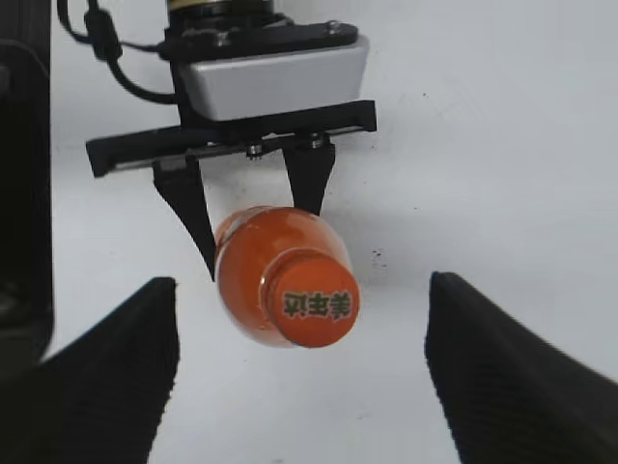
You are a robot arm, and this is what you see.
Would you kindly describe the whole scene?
An orange bottle with Chinese characters on its cap is between the black fingers of a grey and black mechanical gripper, above a pale surface. Blurry dark shapes reach in from the lower left and lower right, and a dark area runs along the left edge.
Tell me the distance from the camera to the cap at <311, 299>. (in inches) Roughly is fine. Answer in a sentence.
Along the camera's viewing axis, the cap at <311, 299> is 6 inches out.
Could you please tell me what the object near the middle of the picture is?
An orange bottle with an orange cap
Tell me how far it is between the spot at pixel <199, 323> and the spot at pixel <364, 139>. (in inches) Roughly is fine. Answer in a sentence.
The segment joining the spot at pixel <199, 323> and the spot at pixel <364, 139> has a length of 8 inches.
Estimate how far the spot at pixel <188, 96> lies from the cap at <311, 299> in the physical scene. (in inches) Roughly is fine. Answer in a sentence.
Taking depth into account, the cap at <311, 299> and the spot at pixel <188, 96> are 4 inches apart.
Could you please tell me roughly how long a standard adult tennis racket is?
About 69 cm (27 inches)
